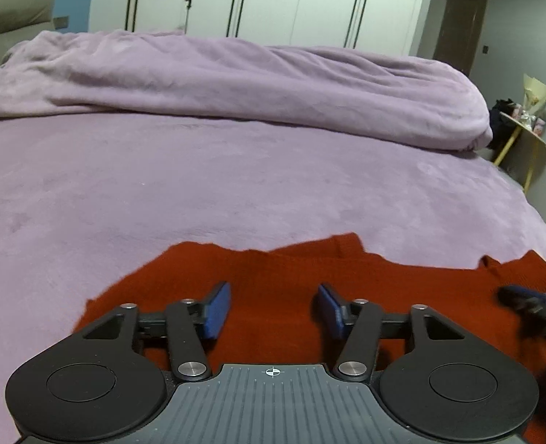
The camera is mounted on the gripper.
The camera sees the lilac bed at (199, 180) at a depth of 0.273 meters.
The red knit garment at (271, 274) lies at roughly 0.152 meters from the camera.
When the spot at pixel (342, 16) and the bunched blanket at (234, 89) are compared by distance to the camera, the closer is the bunched blanket at (234, 89).
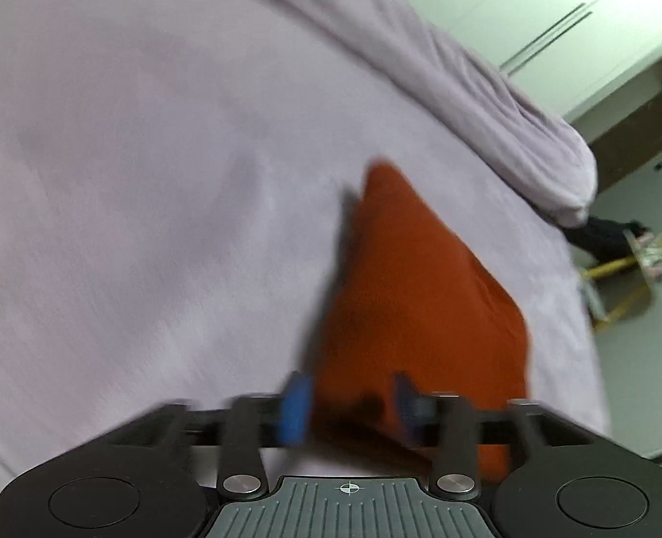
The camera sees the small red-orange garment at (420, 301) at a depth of 0.230 meters.
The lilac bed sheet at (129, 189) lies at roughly 0.202 meters from the camera.
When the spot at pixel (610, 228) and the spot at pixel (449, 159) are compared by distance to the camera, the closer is the spot at pixel (449, 159).
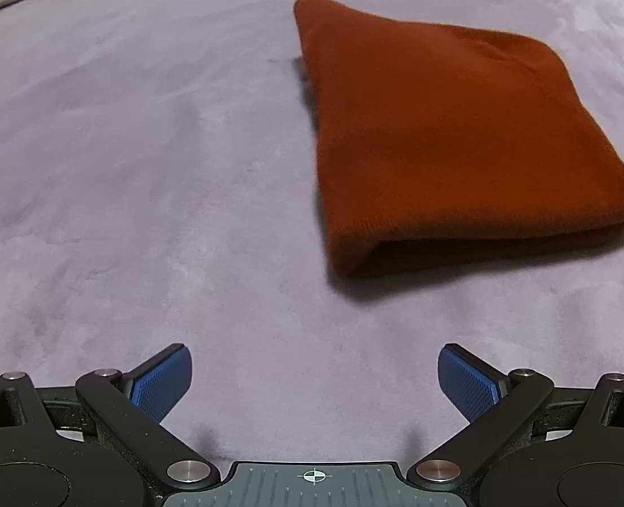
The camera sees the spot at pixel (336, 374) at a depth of 0.213 meters.
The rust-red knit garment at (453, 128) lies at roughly 0.238 meters from the camera.
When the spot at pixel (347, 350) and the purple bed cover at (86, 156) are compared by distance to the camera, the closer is the spot at pixel (347, 350).
